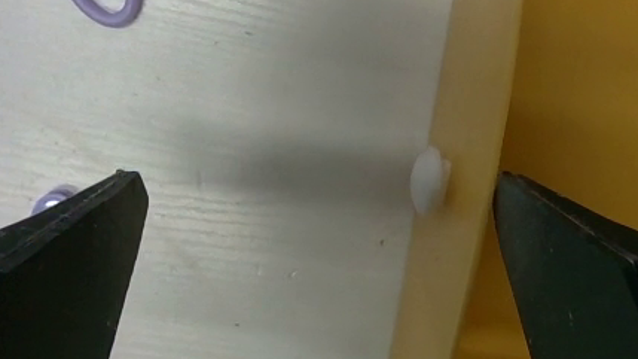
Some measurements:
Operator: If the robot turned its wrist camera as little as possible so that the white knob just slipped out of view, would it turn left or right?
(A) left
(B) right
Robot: A
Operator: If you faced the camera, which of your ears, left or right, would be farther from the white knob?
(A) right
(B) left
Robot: A
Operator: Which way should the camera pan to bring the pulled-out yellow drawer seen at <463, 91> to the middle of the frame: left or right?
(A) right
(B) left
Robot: A
